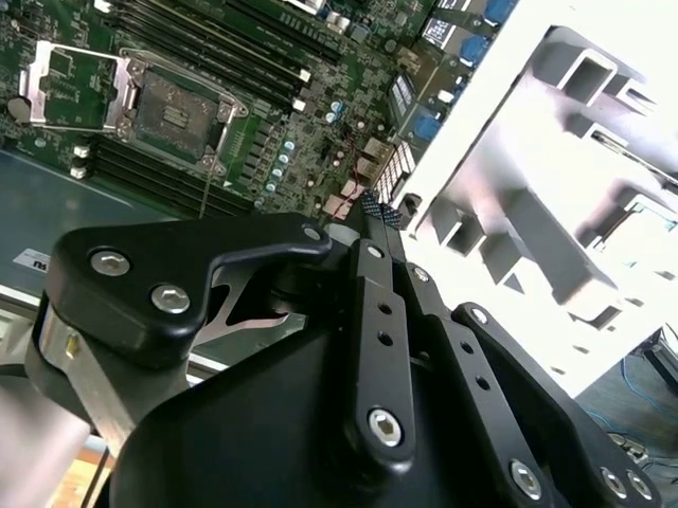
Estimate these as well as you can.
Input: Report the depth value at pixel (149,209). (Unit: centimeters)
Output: 38.1 cm.
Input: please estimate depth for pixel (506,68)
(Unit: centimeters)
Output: 17.3 cm.
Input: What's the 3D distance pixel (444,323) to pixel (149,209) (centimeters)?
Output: 34.8 cm.
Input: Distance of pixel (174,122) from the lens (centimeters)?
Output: 33.8 cm.
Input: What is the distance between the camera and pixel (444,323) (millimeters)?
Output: 99 mm.
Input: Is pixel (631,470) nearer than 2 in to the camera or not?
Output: No.
